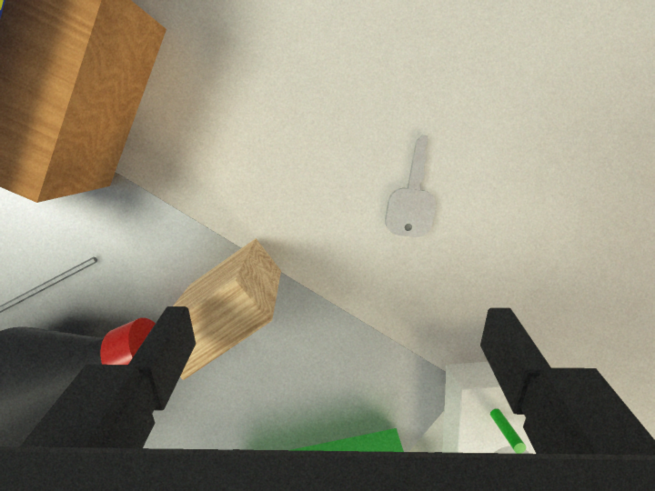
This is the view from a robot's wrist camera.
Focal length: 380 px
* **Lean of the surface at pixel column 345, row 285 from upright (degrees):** 90°
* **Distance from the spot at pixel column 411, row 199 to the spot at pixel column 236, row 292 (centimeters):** 10.0 centimeters
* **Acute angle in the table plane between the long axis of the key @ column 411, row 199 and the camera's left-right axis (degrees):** 83°
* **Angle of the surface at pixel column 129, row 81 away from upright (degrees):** 0°
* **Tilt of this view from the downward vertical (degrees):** 16°
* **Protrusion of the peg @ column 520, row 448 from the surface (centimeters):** 2.4 centimeters
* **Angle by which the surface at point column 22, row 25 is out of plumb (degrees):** 90°
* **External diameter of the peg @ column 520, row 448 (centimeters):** 0.6 centimeters
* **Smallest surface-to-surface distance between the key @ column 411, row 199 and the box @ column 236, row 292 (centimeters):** 5.9 centimeters
